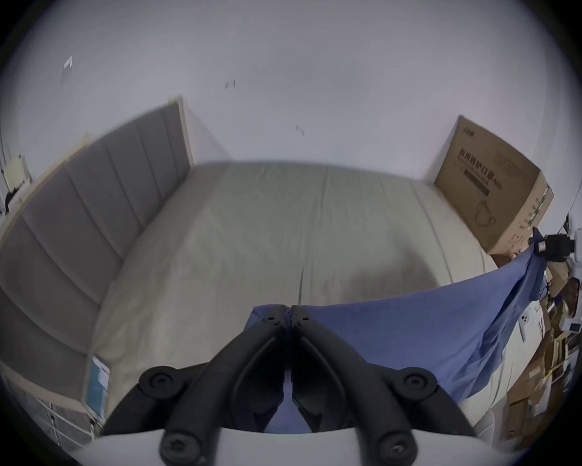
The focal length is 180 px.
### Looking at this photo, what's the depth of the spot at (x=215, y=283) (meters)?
0.414

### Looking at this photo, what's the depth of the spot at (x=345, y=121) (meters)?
0.739

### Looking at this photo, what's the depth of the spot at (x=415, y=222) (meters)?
0.639

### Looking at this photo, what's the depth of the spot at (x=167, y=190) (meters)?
0.643

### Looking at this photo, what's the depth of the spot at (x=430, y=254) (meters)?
0.520

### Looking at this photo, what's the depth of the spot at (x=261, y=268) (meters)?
0.458

